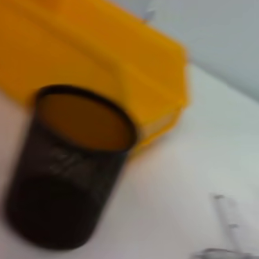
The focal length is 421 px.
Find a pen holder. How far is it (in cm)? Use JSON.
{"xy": [69, 165], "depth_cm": 29.3}
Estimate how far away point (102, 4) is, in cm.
53.8
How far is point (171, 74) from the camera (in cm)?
52.4
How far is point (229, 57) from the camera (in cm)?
81.1
